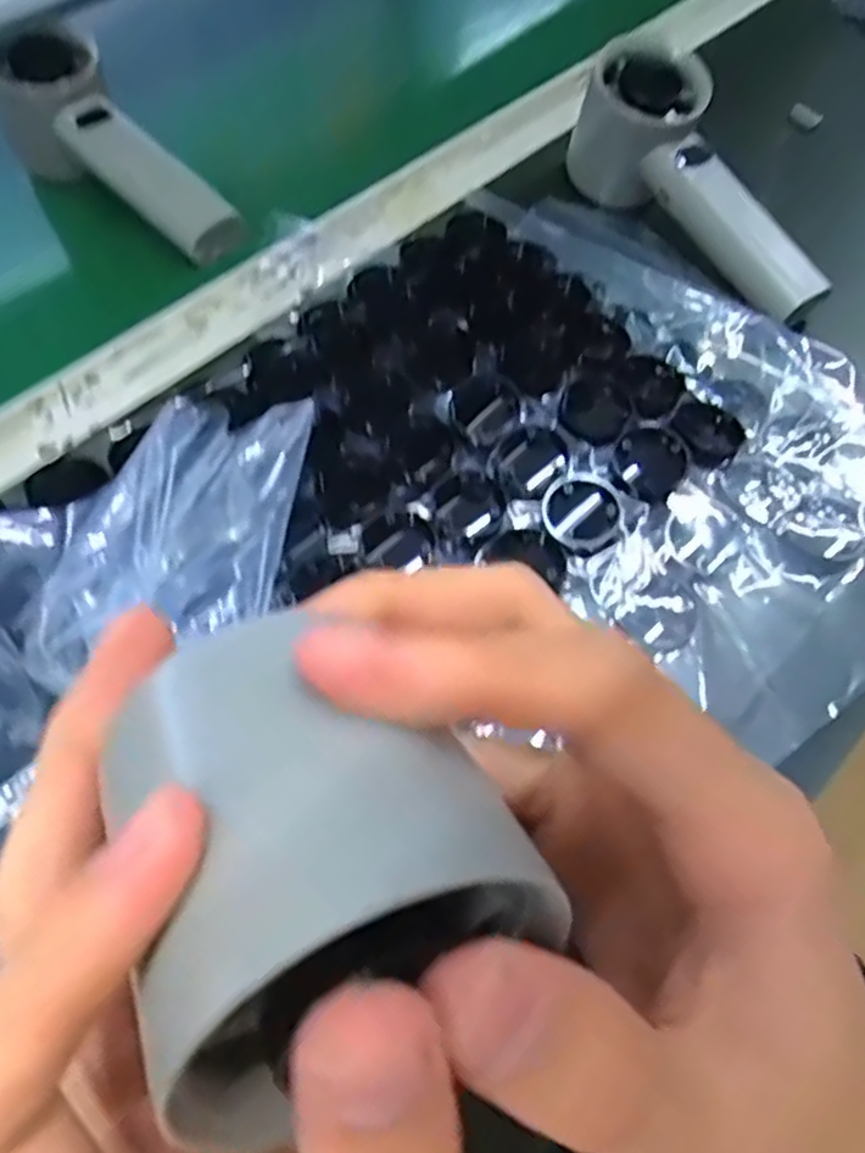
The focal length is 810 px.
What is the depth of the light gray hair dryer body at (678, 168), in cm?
40.4
